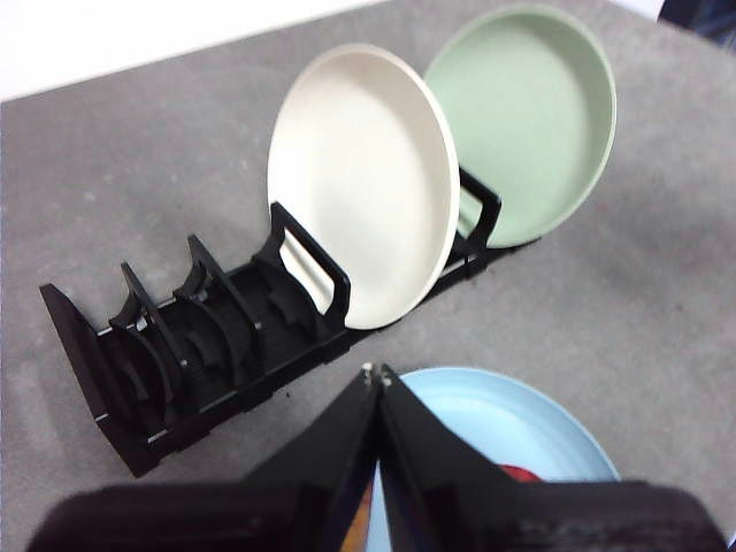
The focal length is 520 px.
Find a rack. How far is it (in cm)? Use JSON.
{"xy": [165, 368], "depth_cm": 37.2}
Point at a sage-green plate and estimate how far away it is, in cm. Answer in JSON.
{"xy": [522, 86], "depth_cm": 46.7}
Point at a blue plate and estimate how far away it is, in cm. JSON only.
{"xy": [501, 416], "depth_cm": 38.4}
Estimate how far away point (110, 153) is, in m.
0.571
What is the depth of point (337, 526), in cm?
7.9
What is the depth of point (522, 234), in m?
0.454
